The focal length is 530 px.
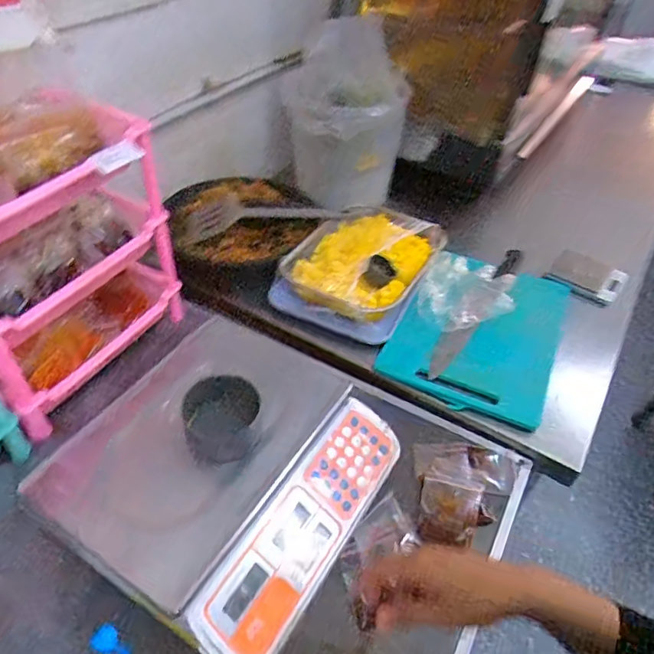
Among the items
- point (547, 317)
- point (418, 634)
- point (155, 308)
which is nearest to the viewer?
point (418, 634)

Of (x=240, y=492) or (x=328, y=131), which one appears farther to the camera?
(x=328, y=131)

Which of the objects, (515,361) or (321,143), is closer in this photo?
(515,361)

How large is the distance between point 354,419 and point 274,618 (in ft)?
0.811

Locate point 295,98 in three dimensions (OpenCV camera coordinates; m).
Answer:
(-0.063, -0.463, 1.075)

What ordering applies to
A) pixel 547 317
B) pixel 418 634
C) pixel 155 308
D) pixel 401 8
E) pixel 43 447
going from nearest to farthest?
pixel 418 634 < pixel 43 447 < pixel 155 308 < pixel 547 317 < pixel 401 8

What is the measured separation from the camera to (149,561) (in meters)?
0.560

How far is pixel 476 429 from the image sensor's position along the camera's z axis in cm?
76.3

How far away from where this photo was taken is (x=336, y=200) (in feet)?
4.371

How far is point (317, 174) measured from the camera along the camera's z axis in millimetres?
1271

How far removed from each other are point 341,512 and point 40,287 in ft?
1.537

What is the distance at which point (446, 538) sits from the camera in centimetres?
64.8

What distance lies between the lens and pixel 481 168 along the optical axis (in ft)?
4.142

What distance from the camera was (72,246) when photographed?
2.411 feet

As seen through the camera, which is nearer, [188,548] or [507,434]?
[188,548]

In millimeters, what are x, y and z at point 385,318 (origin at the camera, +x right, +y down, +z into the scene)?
(92, -14, 836)

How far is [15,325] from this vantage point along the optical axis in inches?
24.05

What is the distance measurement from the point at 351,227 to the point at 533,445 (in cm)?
49.2

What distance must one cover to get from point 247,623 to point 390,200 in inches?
39.15

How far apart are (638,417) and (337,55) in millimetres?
804

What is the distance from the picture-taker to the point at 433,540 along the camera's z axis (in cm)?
64.6

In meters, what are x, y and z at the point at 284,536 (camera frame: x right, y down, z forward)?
(-0.047, 0.230, 0.582)

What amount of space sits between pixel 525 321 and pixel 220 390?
1.887 feet
